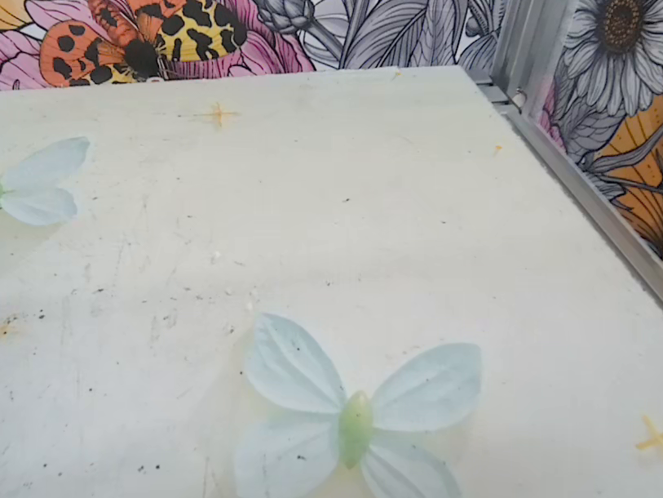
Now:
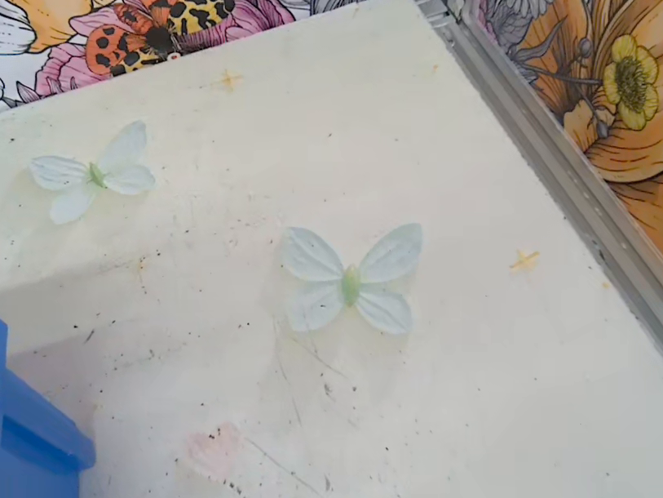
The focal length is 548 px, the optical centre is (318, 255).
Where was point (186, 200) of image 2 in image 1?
[113, 246]
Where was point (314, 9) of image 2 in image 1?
[344, 67]
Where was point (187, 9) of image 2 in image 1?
[184, 27]
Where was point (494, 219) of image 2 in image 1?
[601, 359]
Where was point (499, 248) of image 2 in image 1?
[615, 410]
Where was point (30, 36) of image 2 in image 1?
out of view
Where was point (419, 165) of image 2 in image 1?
[478, 260]
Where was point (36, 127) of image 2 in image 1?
out of view
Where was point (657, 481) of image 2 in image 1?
out of view
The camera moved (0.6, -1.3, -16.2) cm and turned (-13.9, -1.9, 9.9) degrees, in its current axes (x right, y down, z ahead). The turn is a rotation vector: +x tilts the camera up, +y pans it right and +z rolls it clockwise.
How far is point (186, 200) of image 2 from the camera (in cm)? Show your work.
Match in image 1: (113, 246)
Lens distortion: small
Corrected for the turn = (113, 246) rotated by (13.9, 1.9, -9.9) degrees = (118, 146)
Shift in x = 118 − 186 = -68 px
Pixels from centre = 118 − 318 = -200 px
Depth = (focal length × move right − pixels from centre × move ahead) / shift = (548 × 0.6 − (-200) × (-16.2)) / (-68) = (328.8 − 3240) / (-68) = -2911.2 / (-68) = 42.8 cm
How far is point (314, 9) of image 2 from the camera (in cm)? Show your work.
Match in image 1: (344, 67)
Lens distortion: small, but non-square pixels can throw off triangulation
Estimated depth ≈ 56.5 cm
